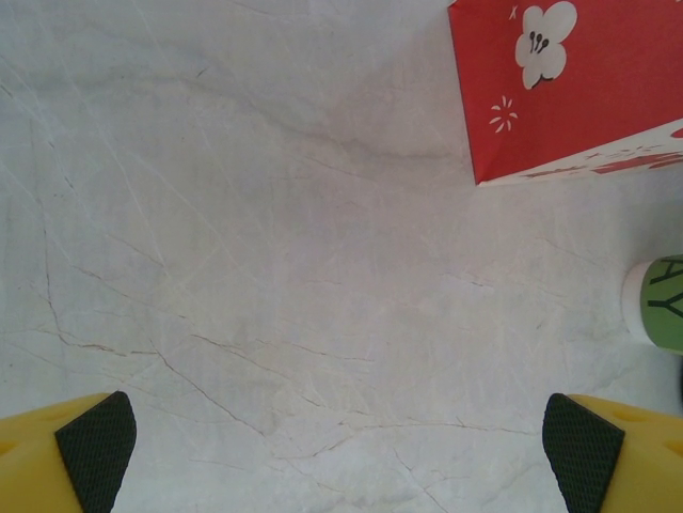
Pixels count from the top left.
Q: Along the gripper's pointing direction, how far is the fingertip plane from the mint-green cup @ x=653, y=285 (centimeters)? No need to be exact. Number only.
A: 18
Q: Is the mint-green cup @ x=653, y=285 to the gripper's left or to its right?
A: right
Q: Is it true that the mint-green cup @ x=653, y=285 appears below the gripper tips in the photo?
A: no
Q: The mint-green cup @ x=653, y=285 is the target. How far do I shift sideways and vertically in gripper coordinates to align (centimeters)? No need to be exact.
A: right by 22, down by 7
